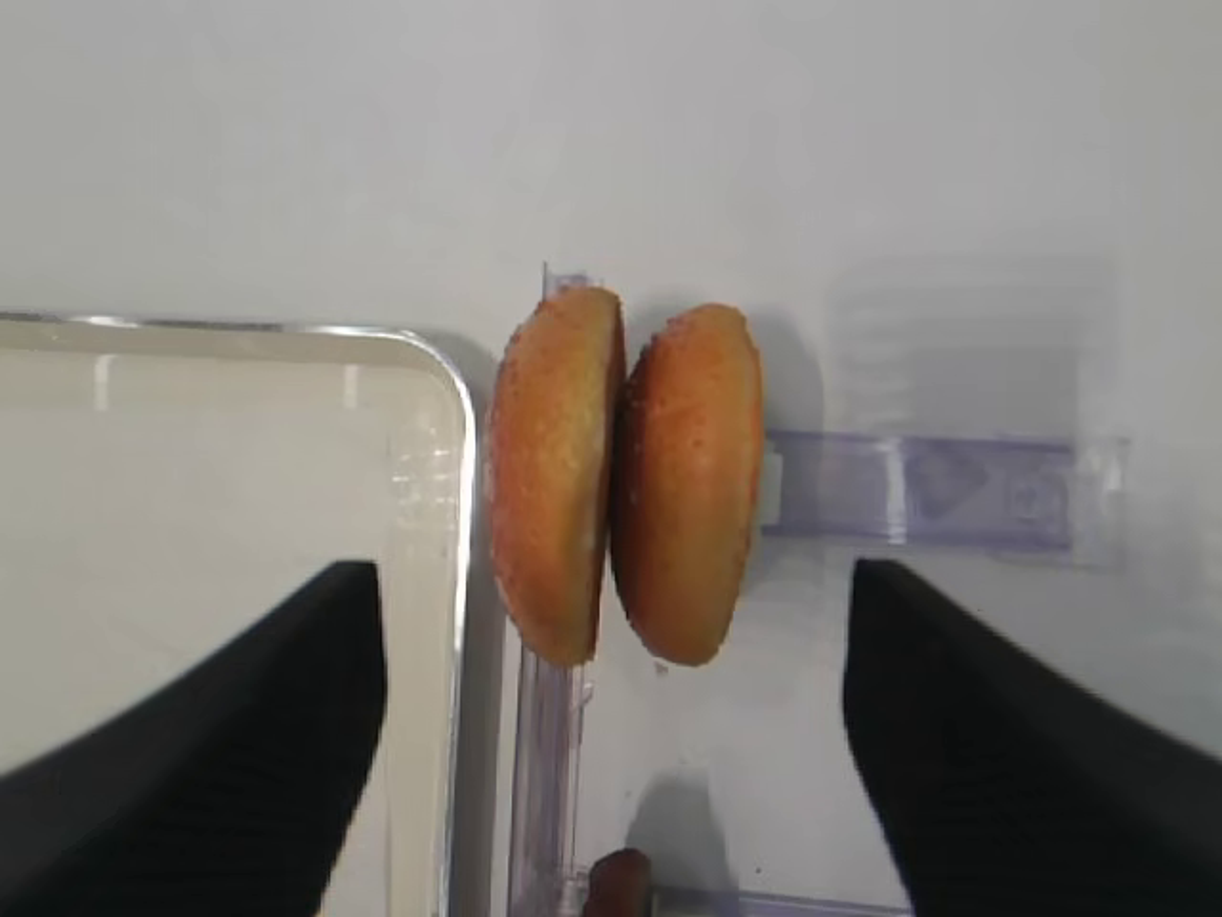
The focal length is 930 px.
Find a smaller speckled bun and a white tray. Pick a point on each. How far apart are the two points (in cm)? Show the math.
Smaller speckled bun: pixel (690, 430), depth ~ 20.8 cm
White tray: pixel (193, 467), depth ~ 31.7 cm
Gap in the image plane ~ 16.0 cm
Depth gap = 31.7 - 20.8 = 10.9 cm
Total distance = sqrt(gap in the image plane**2 + depth gap**2) = sqrt(16.0**2 + 10.9**2) = 19.4 cm
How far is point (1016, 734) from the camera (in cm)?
7.8
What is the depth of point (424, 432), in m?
0.309
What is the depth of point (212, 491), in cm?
31.6
